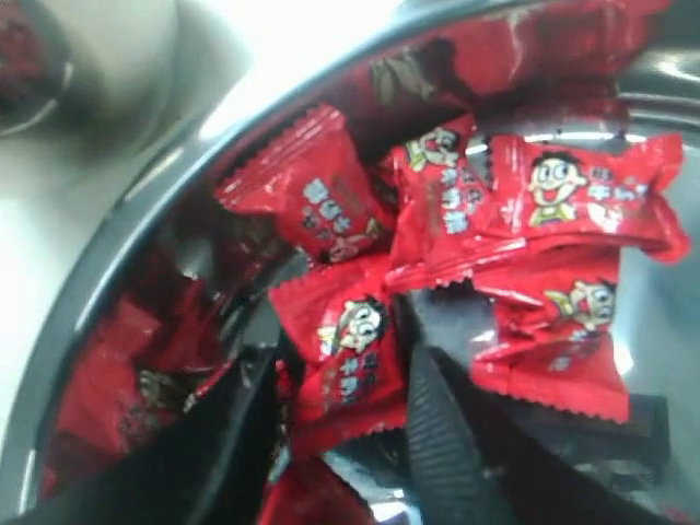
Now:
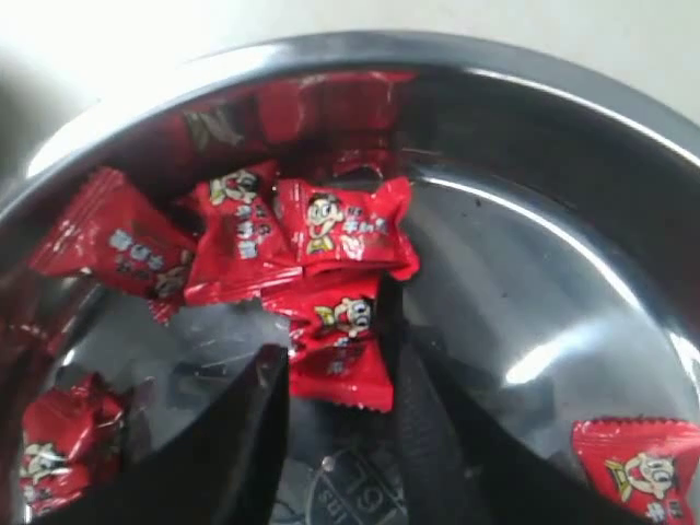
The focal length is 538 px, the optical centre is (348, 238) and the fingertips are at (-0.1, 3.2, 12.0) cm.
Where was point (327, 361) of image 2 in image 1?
[552, 356]
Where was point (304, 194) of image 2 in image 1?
[524, 152]
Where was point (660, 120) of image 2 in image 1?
out of view
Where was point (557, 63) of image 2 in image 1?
out of view
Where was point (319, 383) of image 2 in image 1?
[537, 380]
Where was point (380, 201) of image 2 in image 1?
[632, 163]
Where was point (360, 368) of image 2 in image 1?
[591, 367]
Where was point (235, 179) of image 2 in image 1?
[434, 140]
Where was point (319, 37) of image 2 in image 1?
out of view
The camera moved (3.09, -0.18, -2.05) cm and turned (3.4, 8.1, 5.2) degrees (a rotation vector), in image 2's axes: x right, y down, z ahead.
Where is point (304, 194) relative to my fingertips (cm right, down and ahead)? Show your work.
In image 1: (524, 152)
Lens distortion: small
Without the rotation = (524, 152) rotated by (-3.4, -8.1, -5.2) degrees = (435, 175)
Disparity in x = 435 - 304 = 131 px
Pixels from centre = 435 - 348 = 87 px
Depth = (focal length × move right - pixels from centre × move ahead) / disparity = (538 × 3.09 - 87 × (-2.05)) / 131 = (1662.42 - (-178.35)) / 131 = 1840.77 / 131 = 14.1 cm
Right of the camera = (x - centre x) × depth / focal length = (304 - 348) × 14.1 / 538 = -1.2 cm
Down from the camera = (y - centre y) × depth / focal length = (194 - 238) × 14.1 / 538 = -1.2 cm
Offset = (right, down, depth) - fingertips = (-1.2, -1.2, 14.1) - (-0.1, 3.2, 12.0) = (-1.1, -4.4, 2.1) cm
If I closed now, would that point be between the fingertips? no
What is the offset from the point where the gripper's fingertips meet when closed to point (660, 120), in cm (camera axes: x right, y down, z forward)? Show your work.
In image 1: out of view, so can't triangulate
Depth ≈ 11.0 cm
Right of the camera = (x - centre x) × depth / focal length = (660 - 348) × 11.0 / 538 = 6.4 cm
Down from the camera = (y - centre y) × depth / focal length = (120 - 238) × 11.0 / 538 = -2.4 cm
Offset = (right, down, depth) - fingertips = (6.4, -2.4, 11.0) - (-0.1, 3.2, 12.0) = (6.5, -5.6, -1.0) cm
If I closed now, would that point be between the fingertips? no
